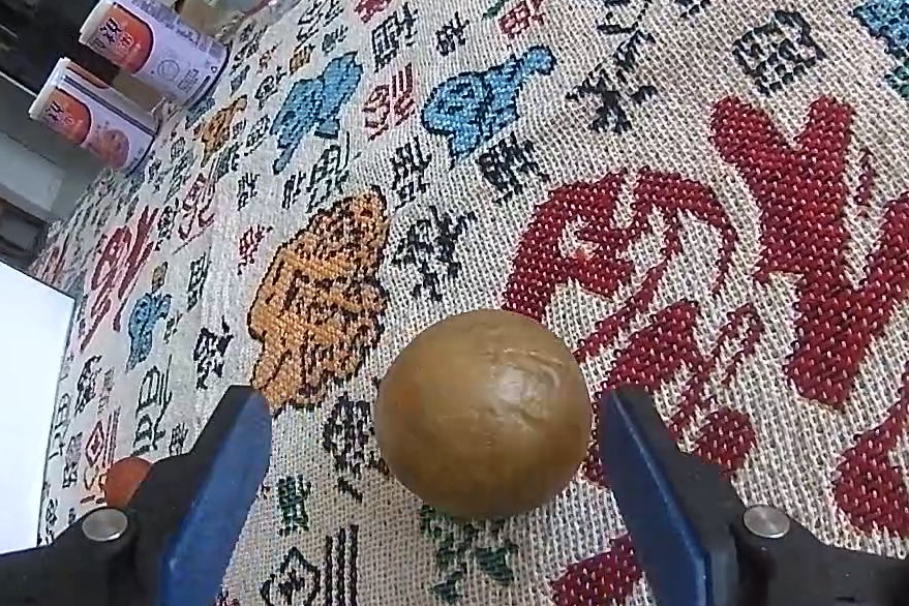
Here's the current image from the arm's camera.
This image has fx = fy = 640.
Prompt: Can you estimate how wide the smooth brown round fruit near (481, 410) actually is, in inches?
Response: Probably around 1.8 in.

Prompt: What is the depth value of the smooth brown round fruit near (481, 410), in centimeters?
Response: About 12.3 cm from the camera.

